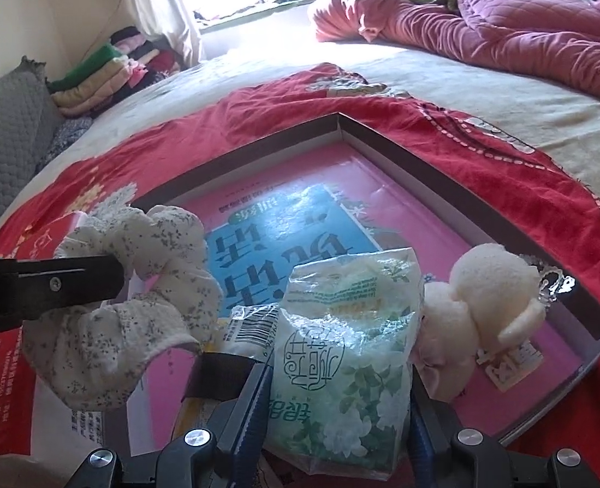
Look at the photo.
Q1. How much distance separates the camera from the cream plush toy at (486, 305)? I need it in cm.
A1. Roughly 11 centimeters.

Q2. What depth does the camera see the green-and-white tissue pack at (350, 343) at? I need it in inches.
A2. Approximately 4 inches.

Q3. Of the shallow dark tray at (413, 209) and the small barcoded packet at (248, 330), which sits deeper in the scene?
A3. I'd go with the shallow dark tray.

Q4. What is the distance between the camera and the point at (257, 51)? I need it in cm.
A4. Depth: 127 centimeters.

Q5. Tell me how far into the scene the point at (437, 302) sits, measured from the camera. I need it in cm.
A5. 12 centimeters or so.

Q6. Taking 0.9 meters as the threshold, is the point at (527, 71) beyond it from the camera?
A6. no

